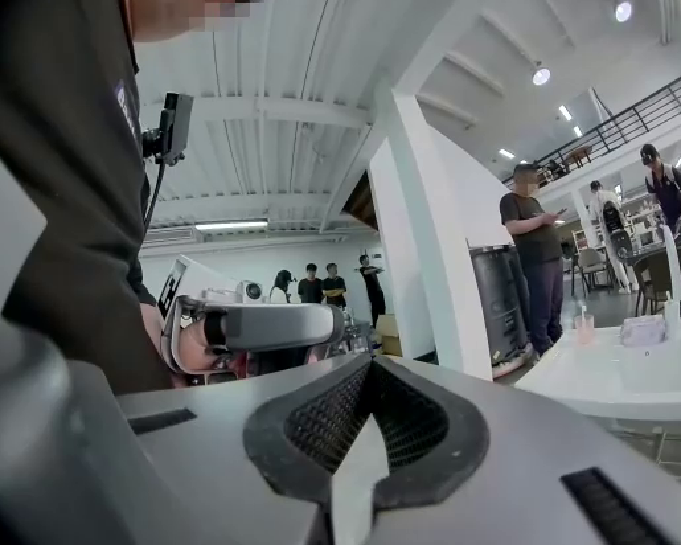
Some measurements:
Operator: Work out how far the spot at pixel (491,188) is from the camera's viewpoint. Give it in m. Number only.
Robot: 2.48
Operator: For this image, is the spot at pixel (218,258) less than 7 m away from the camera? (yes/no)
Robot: yes
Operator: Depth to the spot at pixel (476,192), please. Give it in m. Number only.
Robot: 2.32
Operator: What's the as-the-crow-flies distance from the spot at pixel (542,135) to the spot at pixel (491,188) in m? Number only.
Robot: 4.43
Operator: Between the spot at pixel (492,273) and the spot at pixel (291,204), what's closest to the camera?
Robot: spot at pixel (492,273)
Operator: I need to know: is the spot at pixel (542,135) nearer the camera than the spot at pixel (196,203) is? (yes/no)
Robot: no
